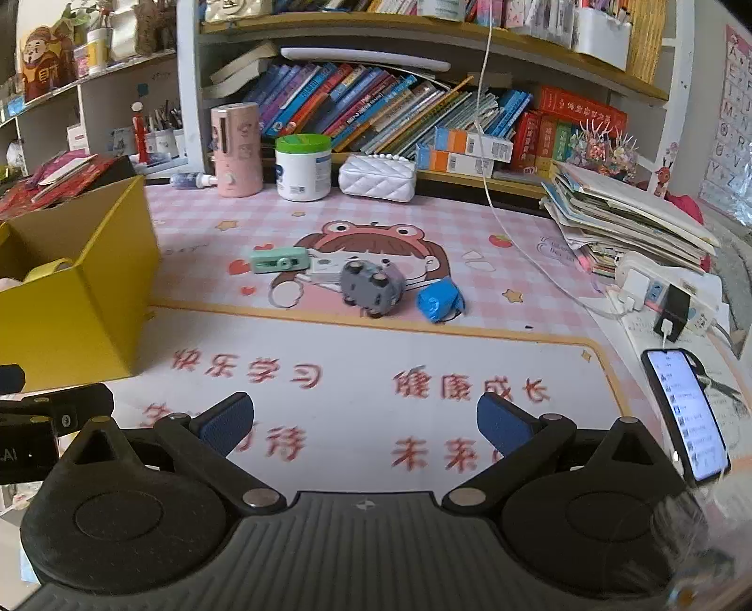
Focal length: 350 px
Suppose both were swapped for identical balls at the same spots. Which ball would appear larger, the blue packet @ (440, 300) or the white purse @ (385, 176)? the blue packet
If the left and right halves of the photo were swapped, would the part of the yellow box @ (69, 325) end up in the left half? no
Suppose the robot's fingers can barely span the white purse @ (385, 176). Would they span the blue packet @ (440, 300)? yes
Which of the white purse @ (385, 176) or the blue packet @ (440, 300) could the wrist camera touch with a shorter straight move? the blue packet
